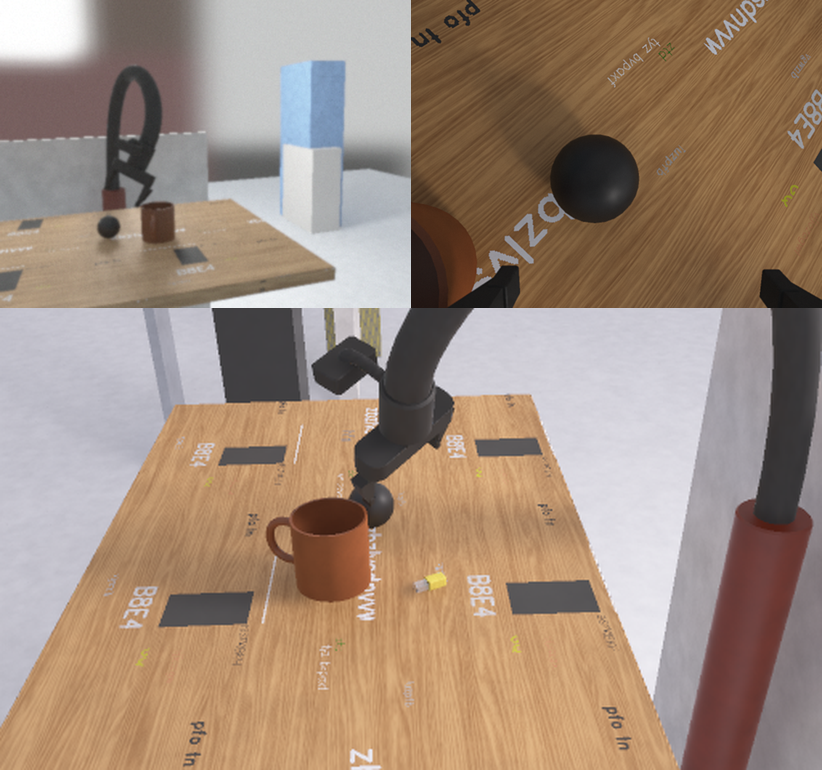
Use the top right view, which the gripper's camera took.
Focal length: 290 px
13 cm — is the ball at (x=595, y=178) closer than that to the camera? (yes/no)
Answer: no
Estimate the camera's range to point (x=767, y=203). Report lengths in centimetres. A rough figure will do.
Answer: about 27 cm
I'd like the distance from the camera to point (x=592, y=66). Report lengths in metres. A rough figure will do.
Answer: about 0.25 m
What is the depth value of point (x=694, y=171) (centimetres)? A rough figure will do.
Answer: about 26 cm
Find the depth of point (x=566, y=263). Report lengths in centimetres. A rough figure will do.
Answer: about 21 cm
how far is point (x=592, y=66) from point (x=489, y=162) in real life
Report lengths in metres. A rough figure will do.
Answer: about 0.11 m
